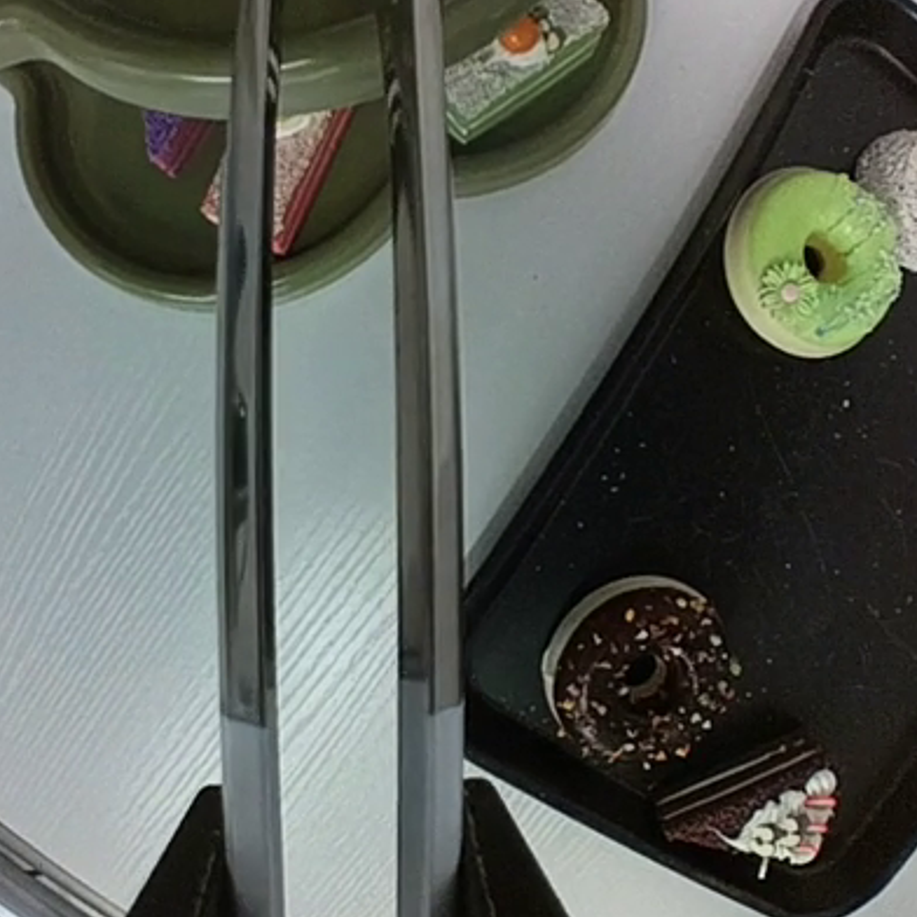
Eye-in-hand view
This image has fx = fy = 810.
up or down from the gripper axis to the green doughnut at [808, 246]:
up
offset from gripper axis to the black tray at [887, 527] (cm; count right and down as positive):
(21.7, 7.4)
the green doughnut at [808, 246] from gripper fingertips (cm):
26.1
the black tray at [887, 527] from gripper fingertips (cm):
28.0
